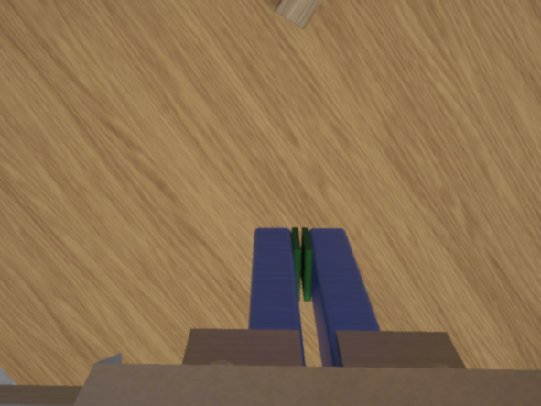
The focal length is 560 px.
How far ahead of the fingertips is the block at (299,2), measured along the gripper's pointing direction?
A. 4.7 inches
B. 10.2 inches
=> B. 10.2 inches
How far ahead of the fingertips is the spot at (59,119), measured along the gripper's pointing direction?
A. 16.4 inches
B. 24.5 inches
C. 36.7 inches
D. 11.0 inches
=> D. 11.0 inches
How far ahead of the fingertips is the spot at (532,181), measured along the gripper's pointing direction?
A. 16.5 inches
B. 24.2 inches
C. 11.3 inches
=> C. 11.3 inches
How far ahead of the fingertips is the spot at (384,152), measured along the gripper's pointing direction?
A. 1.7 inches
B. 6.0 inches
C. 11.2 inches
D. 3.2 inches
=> C. 11.2 inches
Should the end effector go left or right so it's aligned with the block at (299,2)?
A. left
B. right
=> B. right
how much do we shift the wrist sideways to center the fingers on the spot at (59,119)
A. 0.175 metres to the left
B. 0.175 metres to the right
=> A. 0.175 metres to the left
